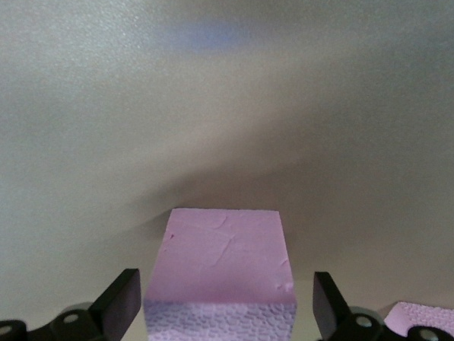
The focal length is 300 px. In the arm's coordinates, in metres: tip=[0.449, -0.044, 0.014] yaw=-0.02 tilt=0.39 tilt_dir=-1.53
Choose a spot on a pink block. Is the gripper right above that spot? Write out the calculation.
Pink block: pixel (220, 297)
Going straight down, the gripper lands at: (228, 257)
Gap right in the picture ≈ 0.000 m
Gap up in the picture ≈ 0.036 m (as if seen from straight overhead; perspective puts the point's pixel below the landing spot)
Picture right, in the arm's axes = (cos(yaw), sin(yaw)) = (cos(-0.02), sin(-0.02)) = (1.000, -0.020)
Picture up, in the arm's axes = (-sin(yaw), cos(yaw)) = (0.020, 1.000)
Move = gap right × picture right + gap up × picture up = 0.000 × (1.000, -0.020) + 0.036 × (0.020, 1.000) = (0.001, 0.036) m
New position = tip + move = (0.449, -0.044) + (0.001, 0.036) = (0.450, -0.008) m
Distance to move = √(0.001² + 0.036²) = 0.036 m
Lined up (within 0.02 m)? 0.036 ≥ 0.02, so no
